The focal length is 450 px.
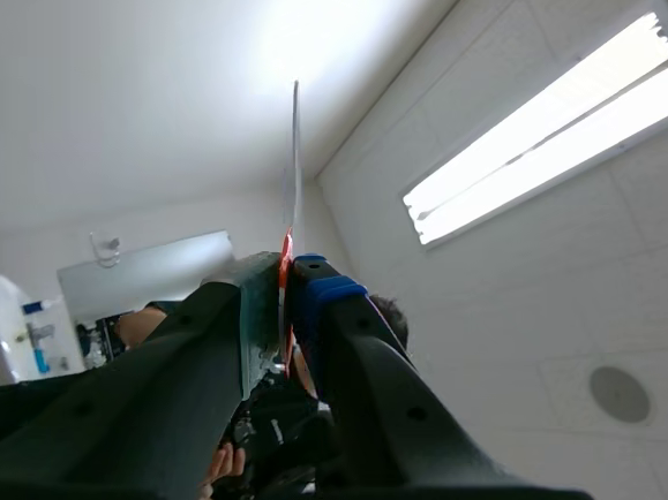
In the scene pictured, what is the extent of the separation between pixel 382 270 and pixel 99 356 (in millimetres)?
1534

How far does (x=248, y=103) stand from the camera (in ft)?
5.602

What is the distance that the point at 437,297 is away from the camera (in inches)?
79.43

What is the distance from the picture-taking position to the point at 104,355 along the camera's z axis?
91.05 inches

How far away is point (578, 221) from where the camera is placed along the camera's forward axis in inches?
52.93

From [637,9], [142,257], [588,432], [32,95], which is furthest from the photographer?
[142,257]

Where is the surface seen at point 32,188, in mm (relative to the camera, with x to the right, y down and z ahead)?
(-1212, -249, 1788)

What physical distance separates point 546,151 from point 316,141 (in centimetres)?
113.1

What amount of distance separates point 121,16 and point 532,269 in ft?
4.730

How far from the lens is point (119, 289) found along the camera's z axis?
246.8 cm

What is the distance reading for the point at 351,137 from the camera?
2.274 m

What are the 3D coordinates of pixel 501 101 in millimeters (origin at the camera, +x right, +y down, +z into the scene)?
(540, -479, 1462)

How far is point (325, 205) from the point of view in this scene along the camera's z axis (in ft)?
8.797

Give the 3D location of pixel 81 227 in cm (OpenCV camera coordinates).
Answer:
(-127.4, -11.4, 224.7)

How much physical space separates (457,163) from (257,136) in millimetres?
859

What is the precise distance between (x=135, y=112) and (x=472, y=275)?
4.539 ft

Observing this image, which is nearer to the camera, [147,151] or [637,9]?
[637,9]

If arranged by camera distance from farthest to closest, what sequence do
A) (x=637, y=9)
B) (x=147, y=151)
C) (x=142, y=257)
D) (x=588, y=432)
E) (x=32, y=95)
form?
(x=142, y=257) → (x=147, y=151) → (x=588, y=432) → (x=32, y=95) → (x=637, y=9)

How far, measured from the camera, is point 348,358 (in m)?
0.082

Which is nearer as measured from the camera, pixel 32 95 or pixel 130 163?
pixel 32 95

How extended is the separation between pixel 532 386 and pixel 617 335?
1.413 ft

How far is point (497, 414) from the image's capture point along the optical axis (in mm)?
1859

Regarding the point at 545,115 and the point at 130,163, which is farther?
the point at 130,163
